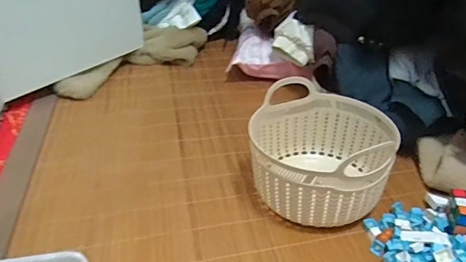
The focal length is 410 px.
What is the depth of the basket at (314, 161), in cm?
65.1
